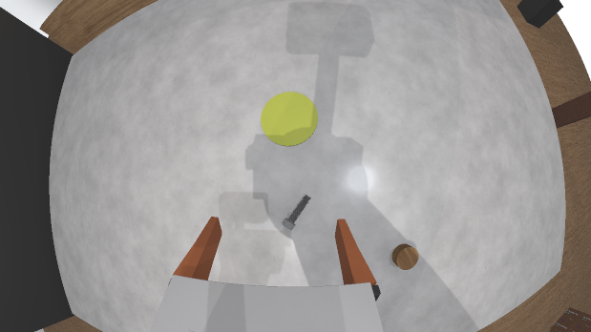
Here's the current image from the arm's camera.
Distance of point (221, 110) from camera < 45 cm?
yes
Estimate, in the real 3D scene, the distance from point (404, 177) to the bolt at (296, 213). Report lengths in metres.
0.182 m
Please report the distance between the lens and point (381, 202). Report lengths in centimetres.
32.1 cm
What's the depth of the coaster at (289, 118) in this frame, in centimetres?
34.4 cm
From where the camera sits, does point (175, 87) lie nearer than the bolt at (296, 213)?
no
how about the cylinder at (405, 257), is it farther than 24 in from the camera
no
